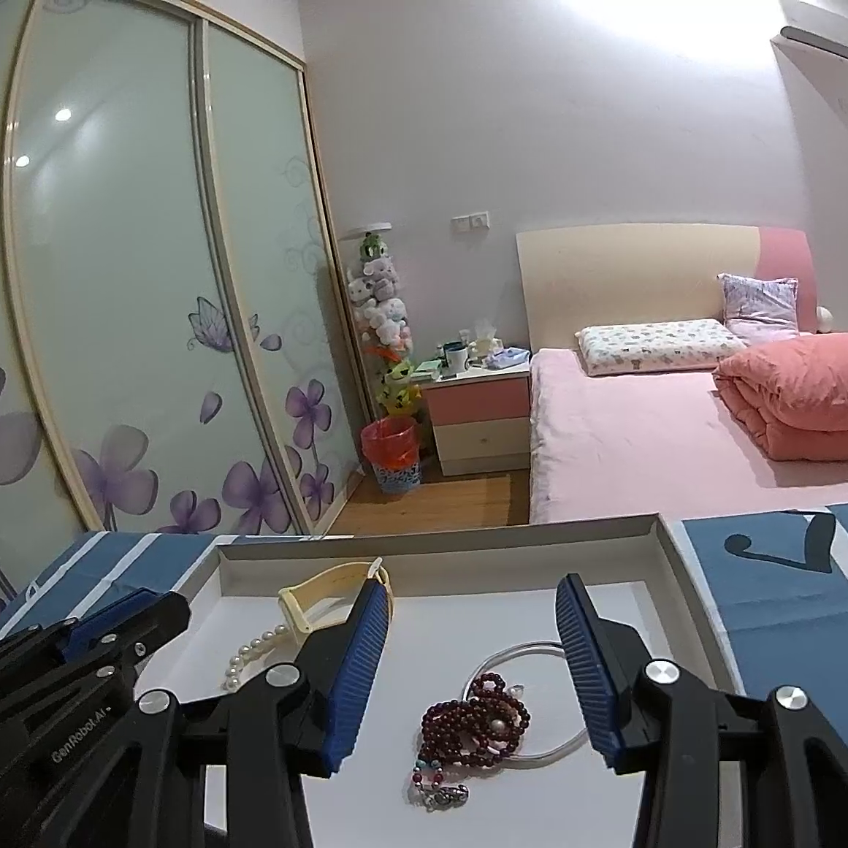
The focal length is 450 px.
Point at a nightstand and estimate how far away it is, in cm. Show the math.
Location: (480, 410)
Edges: (475, 367), (483, 472)
Apparent size = √((483 - 475)² + (472 - 367)²) = 105 px
Physical size ≈ 46.6 cm
Depth = focal length · physical size / apparent size = 450 · 46.6 / 105 = 199.7 cm
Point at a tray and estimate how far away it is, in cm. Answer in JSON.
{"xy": [475, 594], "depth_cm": 27.4}
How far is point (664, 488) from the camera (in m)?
0.904
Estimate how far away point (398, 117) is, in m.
1.630
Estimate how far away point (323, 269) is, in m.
1.891
